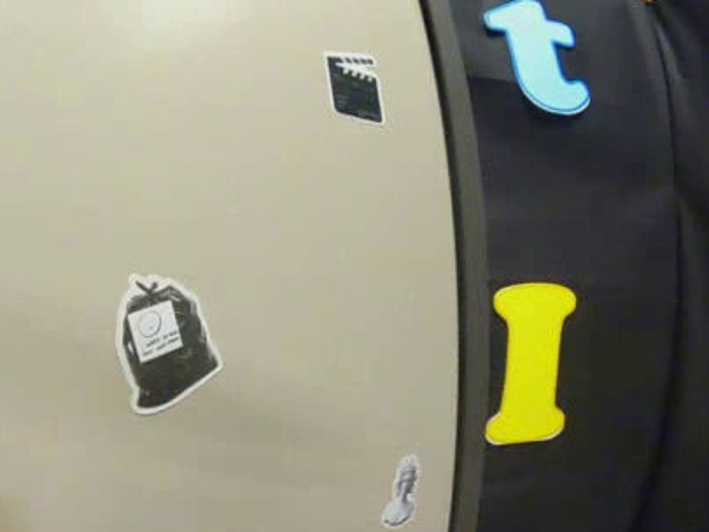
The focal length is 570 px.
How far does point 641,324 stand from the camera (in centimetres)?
93.7

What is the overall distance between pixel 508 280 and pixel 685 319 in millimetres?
363

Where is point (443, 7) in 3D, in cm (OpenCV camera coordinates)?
(7.3, -21.4, 37.5)

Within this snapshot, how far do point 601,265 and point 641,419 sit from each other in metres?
0.324

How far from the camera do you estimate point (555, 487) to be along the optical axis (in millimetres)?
898

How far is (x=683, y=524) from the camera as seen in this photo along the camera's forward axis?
809mm

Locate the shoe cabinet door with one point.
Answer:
[86, 263]

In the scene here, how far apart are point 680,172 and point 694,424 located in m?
0.521

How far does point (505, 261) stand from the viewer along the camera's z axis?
919 mm

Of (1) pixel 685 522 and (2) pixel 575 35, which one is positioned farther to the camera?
(2) pixel 575 35

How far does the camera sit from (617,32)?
0.988 metres

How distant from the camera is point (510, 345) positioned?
2.961 feet

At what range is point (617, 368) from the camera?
925mm

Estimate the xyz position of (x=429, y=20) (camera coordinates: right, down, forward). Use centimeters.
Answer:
(6.0, -19.8, 36.9)

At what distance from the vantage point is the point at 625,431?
0.919m

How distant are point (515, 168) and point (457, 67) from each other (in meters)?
0.598
